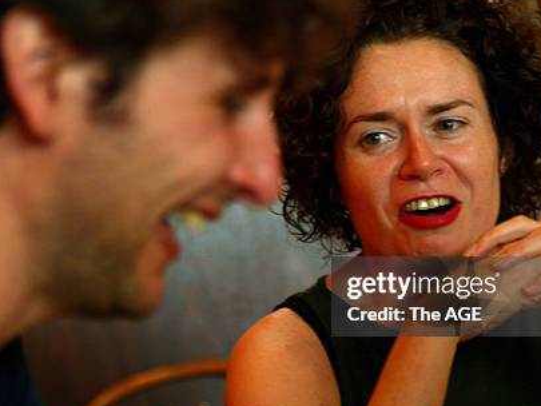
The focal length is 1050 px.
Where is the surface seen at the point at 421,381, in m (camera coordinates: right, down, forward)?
(0.16, 0.19, 1.13)

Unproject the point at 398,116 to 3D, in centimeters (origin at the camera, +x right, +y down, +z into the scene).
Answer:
(16, -10, 128)

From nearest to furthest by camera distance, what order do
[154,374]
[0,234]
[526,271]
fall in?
1. [0,234]
2. [526,271]
3. [154,374]

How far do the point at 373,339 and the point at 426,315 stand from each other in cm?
12

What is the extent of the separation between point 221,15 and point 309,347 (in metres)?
0.58

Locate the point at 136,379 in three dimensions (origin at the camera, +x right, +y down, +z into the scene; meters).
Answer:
(-0.24, 0.32, 1.90)

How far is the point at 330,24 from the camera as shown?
0.88 metres

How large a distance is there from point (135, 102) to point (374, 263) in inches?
23.8

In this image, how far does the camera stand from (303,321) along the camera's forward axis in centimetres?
131

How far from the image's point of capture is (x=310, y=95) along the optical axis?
1.34m

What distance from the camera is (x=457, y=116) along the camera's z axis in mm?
1294

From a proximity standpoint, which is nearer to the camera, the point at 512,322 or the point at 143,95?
the point at 143,95

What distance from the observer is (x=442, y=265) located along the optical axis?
4.12 feet

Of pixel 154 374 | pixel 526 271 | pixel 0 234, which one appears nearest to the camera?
pixel 0 234

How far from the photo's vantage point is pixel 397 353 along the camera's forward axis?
1.17 metres

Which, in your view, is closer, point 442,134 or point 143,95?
point 143,95

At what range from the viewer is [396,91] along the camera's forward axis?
129 cm

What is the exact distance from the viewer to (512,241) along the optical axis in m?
1.19

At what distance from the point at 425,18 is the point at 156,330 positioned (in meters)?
0.90

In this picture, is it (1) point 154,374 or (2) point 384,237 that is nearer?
(2) point 384,237

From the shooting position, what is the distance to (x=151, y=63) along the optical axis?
803mm

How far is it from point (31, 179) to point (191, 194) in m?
0.13

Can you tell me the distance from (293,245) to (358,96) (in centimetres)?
64
